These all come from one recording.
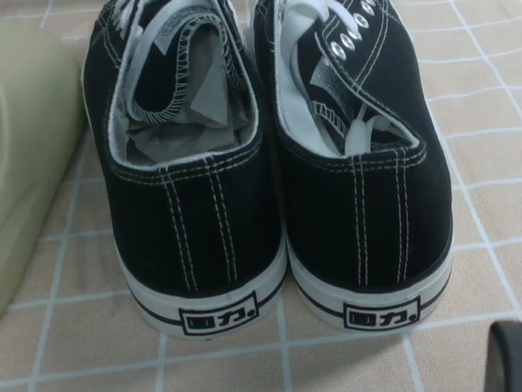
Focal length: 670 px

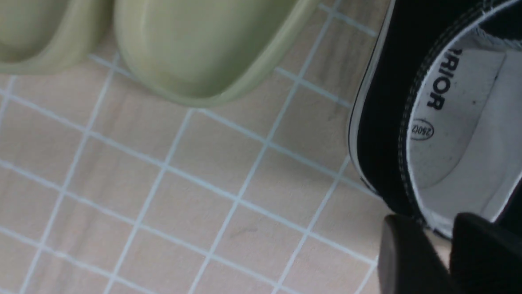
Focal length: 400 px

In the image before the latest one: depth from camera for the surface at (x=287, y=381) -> approx. 25.2 centimeters
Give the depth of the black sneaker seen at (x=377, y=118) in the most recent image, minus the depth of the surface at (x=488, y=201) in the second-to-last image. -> -12.1 centimeters
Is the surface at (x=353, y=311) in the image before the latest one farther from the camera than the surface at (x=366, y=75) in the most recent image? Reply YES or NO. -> YES
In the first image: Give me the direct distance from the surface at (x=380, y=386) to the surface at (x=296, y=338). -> approx. 4.0 centimeters
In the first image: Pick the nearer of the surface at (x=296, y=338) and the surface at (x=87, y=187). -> the surface at (x=296, y=338)
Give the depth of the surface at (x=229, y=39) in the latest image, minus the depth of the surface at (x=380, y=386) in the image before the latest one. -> -3.8 centimeters
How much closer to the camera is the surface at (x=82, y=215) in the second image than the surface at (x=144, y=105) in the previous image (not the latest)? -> 4.5 centimeters
